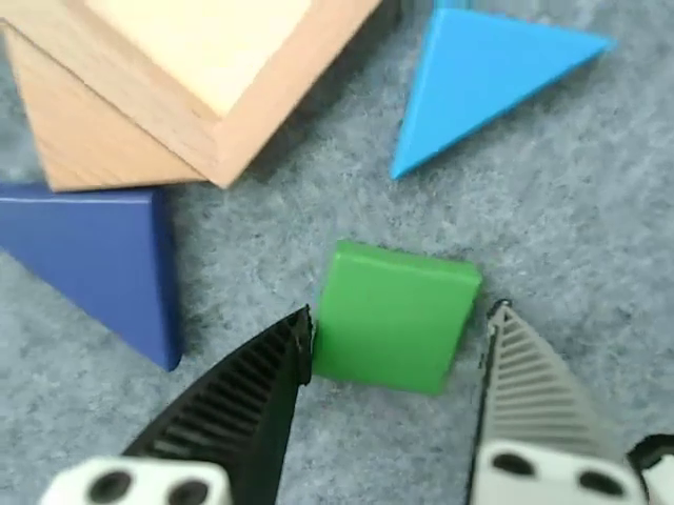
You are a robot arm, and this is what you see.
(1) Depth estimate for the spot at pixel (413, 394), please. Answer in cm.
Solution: 13.2 centimeters
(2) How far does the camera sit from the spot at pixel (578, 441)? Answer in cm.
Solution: 7.8 centimeters
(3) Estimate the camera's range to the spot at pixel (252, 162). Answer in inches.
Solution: 4.2 inches
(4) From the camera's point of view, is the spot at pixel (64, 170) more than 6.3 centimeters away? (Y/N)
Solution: Y
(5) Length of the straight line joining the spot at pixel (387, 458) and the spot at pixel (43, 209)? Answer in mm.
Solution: 113 millimeters
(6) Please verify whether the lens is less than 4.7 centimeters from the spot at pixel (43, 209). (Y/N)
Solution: N
